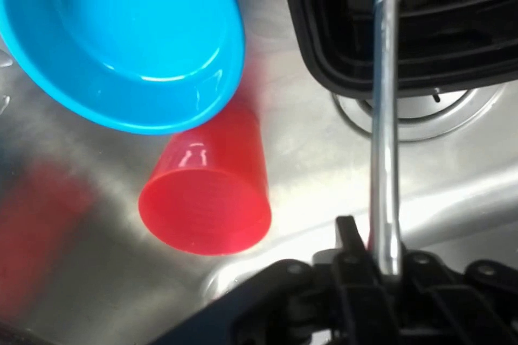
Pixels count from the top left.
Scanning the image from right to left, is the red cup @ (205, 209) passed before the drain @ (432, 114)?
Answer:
No
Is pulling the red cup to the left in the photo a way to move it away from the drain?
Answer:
Yes
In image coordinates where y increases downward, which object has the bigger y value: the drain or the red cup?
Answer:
The red cup
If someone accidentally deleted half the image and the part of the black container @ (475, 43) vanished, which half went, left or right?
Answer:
Right
